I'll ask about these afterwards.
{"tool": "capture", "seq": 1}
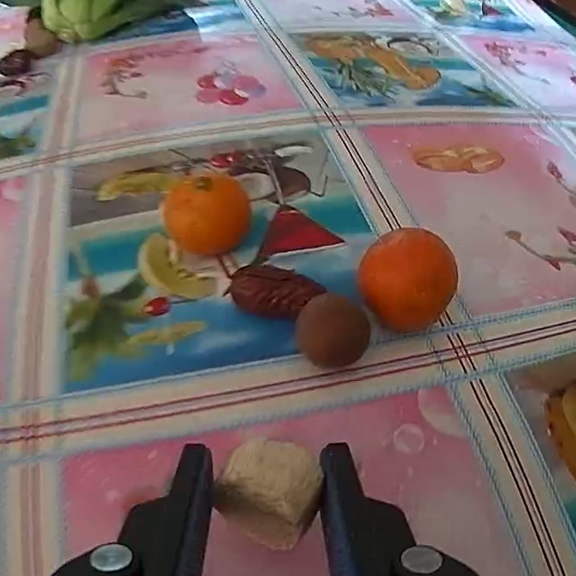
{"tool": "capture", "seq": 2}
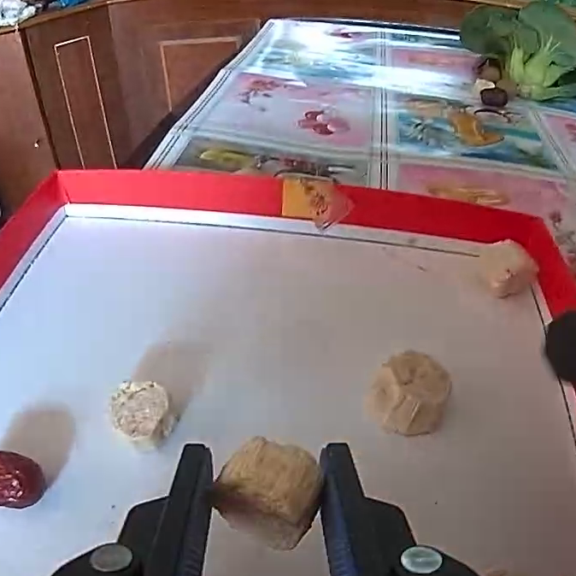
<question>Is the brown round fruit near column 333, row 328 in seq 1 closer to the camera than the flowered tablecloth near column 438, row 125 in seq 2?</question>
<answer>Yep.</answer>
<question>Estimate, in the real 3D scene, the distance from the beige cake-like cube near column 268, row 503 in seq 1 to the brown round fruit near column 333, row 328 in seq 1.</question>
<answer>61 mm.</answer>
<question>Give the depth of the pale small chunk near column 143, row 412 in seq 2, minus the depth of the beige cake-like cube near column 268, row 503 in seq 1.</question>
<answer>59 mm.</answer>
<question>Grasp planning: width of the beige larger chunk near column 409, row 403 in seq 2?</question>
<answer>27 mm.</answer>
